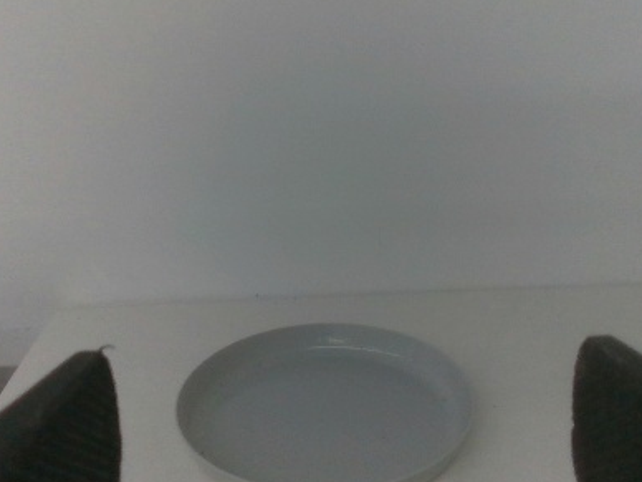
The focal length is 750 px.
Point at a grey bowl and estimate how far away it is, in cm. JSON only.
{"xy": [326, 406], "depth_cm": 48.4}
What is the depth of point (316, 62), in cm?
58.8
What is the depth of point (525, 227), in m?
0.643
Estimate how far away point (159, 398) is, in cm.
50.4
